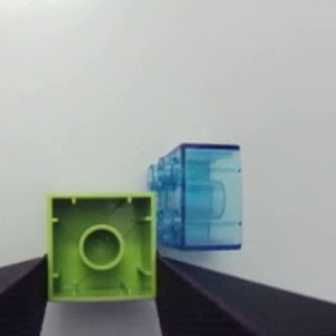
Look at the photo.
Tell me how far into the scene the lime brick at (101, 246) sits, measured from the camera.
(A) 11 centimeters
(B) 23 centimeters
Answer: A
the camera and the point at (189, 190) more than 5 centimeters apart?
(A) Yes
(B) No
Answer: A
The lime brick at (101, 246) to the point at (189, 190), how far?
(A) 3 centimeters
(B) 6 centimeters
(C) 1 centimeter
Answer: A
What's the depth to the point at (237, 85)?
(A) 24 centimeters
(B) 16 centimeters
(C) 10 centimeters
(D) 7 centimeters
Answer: B
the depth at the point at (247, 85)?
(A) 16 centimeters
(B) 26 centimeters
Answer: A
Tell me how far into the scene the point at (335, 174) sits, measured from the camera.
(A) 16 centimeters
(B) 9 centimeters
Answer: A
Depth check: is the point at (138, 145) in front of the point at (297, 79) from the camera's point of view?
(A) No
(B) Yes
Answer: B
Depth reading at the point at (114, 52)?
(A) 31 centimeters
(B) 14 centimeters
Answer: B
